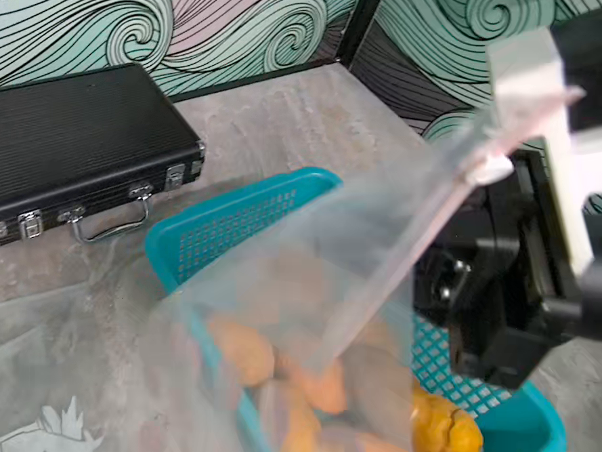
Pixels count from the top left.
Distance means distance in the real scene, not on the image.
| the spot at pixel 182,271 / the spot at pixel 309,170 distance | 192 mm |
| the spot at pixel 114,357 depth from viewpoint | 450 mm |
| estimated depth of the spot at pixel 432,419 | 467 mm |
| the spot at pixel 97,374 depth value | 434 mm |
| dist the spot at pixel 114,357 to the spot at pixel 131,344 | 23 mm |
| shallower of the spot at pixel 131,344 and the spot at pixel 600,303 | the spot at pixel 600,303 |
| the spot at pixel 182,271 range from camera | 498 mm |
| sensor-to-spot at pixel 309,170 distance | 571 mm |
